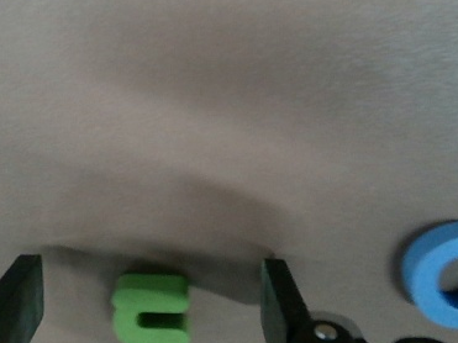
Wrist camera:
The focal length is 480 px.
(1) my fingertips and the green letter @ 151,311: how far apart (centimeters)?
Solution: 1.4
